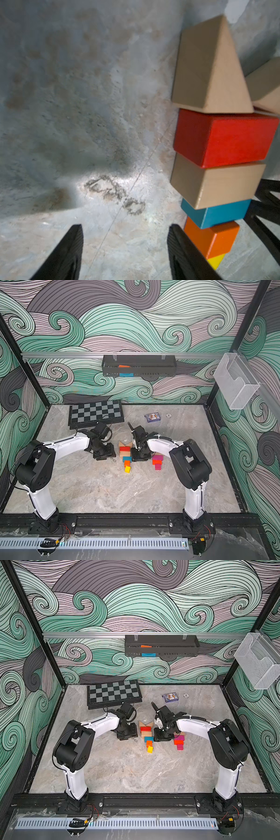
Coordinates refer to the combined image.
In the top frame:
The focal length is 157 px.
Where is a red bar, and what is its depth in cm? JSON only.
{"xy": [225, 138], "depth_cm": 9.3}
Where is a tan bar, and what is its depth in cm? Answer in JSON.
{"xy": [215, 183], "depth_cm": 10.3}
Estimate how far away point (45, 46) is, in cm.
7.4
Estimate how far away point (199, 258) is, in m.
0.067
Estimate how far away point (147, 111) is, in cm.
10.2
